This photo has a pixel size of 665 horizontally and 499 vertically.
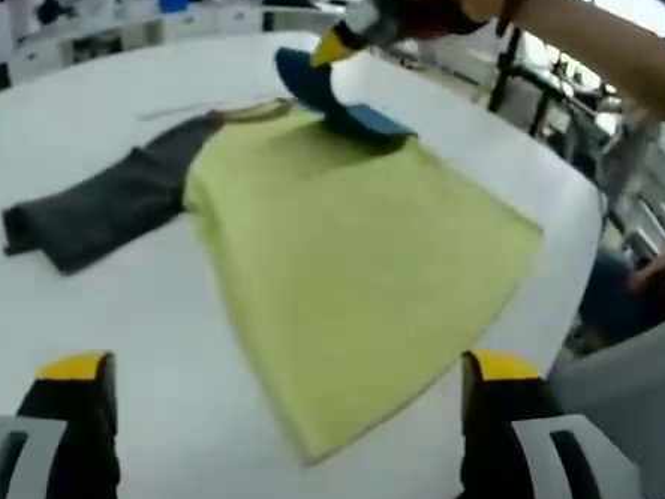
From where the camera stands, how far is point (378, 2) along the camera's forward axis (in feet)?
0.68

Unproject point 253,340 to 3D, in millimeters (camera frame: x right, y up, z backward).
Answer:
(-50, -61, -199)

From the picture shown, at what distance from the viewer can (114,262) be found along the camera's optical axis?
215 millimetres

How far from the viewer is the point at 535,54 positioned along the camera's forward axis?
2.312 feet

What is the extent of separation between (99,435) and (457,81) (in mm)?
4842

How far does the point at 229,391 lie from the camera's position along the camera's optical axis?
173mm

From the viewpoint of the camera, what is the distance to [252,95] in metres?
0.49

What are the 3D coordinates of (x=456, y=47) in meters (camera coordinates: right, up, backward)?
(1.965, 2.902, -3.790)

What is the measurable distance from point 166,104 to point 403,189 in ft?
1.28

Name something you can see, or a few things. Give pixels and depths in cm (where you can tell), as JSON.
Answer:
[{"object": "dark grey sleeve", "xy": [102, 207], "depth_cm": 23.5}, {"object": "blue sleeve", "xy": [342, 102]}, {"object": "garment", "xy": [349, 245], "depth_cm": 27.2}]

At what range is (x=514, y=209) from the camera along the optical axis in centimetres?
37.0

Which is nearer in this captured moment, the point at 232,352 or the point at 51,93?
the point at 232,352

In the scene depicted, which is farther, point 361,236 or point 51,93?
point 51,93

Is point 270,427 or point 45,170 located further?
point 45,170

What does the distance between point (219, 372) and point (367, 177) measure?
254mm

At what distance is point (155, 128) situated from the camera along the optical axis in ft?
1.21

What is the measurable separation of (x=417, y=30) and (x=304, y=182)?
189 mm

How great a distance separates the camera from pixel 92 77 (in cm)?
51.7
